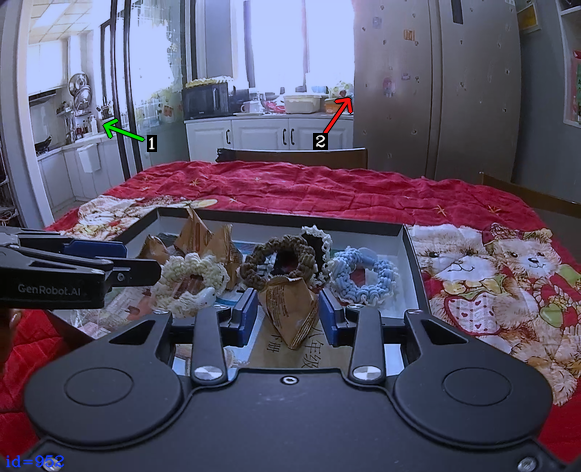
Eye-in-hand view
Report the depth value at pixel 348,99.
~166.9 centimetres
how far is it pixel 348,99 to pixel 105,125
~302.3 centimetres
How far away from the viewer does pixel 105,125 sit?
~274.9 centimetres
